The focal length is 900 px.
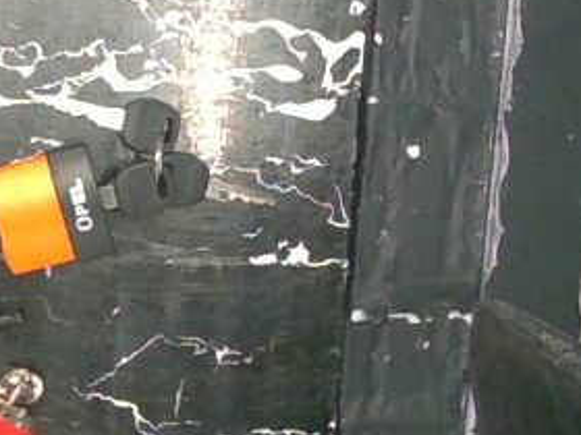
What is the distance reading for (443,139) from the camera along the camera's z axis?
1.348 feet

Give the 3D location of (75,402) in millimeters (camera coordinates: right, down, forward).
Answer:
(-91, 79, 374)

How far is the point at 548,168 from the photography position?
1.400 feet

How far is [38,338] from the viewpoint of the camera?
36.5cm

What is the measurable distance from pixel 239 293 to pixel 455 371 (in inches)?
4.50

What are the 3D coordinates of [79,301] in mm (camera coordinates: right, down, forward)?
(-88, 35, 368)

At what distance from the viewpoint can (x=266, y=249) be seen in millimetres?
391

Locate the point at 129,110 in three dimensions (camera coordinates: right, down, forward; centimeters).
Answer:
(-6.6, -4.3, 35.9)

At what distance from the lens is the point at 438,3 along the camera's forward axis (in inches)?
15.82

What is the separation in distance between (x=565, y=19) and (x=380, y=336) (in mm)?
167

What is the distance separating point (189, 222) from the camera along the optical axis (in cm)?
37.9

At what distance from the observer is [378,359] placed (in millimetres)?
417

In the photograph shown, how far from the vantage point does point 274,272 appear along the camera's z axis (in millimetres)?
393

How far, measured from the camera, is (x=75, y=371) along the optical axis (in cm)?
37.2

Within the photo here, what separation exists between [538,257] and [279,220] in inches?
5.07
